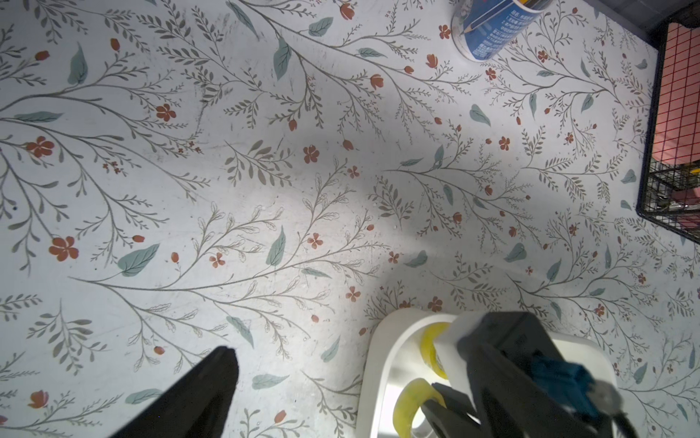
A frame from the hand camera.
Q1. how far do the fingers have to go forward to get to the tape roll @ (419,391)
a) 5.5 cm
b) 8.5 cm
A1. a) 5.5 cm

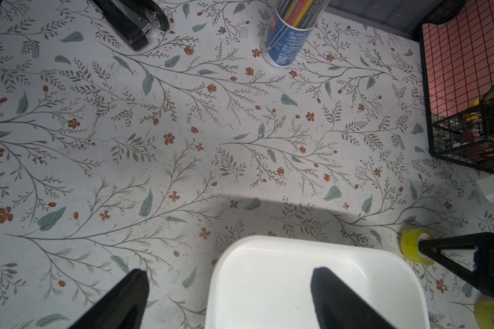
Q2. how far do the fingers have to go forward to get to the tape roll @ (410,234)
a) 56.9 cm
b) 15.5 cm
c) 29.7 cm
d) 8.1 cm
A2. b) 15.5 cm

